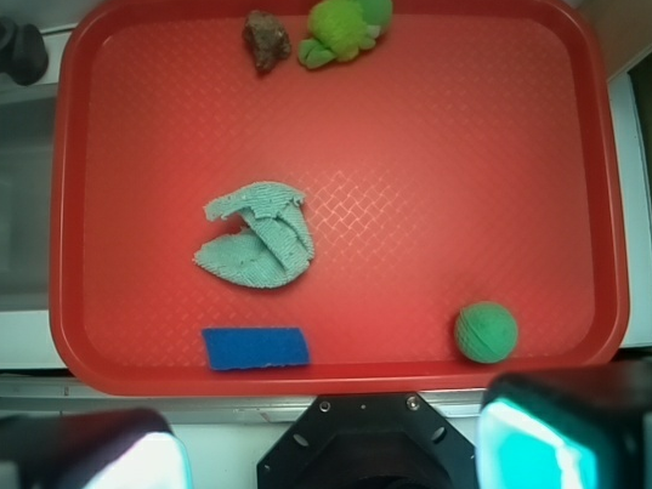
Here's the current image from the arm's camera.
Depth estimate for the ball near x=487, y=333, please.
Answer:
29.1 cm
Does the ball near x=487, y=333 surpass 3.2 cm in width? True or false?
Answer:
true
